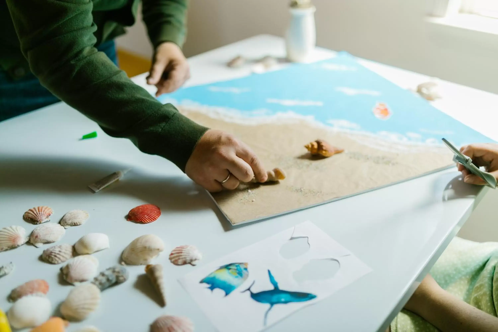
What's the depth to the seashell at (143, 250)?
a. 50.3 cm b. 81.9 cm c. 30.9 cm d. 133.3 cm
b
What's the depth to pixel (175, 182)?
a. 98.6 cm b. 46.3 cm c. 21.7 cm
a
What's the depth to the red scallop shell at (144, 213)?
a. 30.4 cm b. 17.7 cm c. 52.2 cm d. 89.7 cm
d
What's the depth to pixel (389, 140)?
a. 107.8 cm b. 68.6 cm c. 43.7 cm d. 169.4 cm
a
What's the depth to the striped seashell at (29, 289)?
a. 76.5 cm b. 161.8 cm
a
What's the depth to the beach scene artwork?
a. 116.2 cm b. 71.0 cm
a
